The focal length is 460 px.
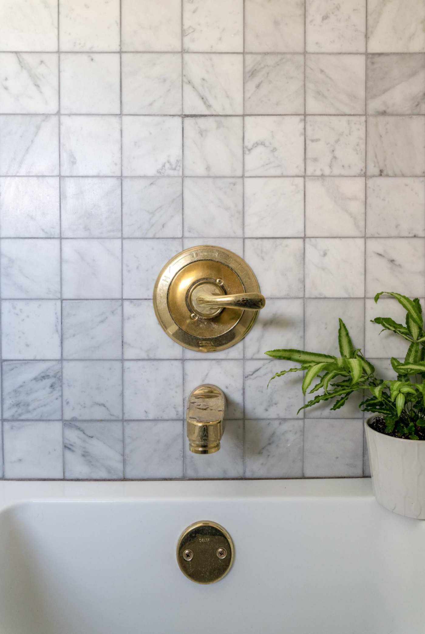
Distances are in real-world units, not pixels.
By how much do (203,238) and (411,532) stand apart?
2.10 feet

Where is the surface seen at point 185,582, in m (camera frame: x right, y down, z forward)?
(-0.05, 0.47, 0.82)

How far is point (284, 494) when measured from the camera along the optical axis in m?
0.85

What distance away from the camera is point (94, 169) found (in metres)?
0.88

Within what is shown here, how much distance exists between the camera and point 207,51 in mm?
861

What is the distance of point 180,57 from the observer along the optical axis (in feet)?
2.83

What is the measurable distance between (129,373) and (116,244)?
25 centimetres

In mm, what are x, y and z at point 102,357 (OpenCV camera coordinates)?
(-216, 80, 903)

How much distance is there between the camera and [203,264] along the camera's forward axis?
0.88 m

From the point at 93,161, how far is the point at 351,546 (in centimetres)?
85

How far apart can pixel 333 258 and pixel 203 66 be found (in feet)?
1.43

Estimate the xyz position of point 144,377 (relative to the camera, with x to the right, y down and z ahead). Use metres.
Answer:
(-0.13, 0.12, 0.90)

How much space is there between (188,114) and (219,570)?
83 centimetres

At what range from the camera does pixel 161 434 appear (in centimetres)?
91

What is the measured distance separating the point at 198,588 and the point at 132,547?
138 mm

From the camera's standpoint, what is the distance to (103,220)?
2.90ft

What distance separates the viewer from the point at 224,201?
0.88 metres

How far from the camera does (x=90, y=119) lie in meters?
0.87
